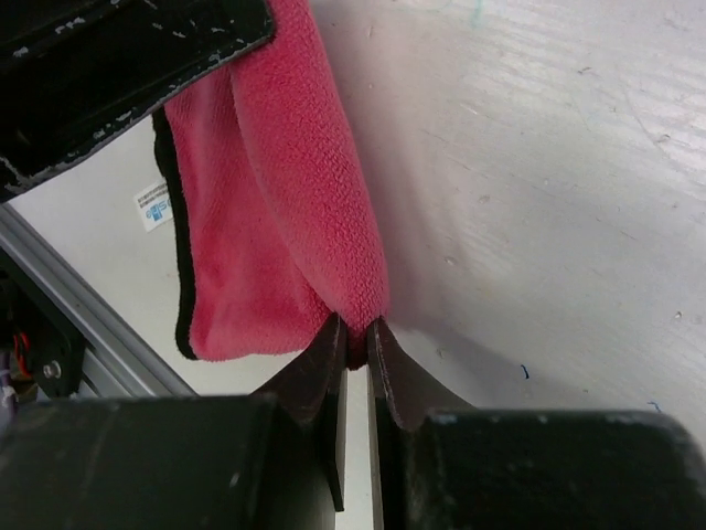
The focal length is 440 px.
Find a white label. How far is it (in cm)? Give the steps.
Pixel: (152, 203)
Edge pixels: (148, 188), (162, 223)
Span in pixels = √((162 − 148)² + (223 − 188)²) = 38 px
Actual span ≈ 2.2 cm
Distance = focal length × actual span ÷ span in pixels = 440 × 2.2 ÷ 38 = 25.5 cm
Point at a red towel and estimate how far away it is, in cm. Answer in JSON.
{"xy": [285, 237], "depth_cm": 14.9}
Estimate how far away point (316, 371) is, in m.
0.093
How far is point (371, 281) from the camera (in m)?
0.142
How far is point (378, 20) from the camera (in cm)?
15.9
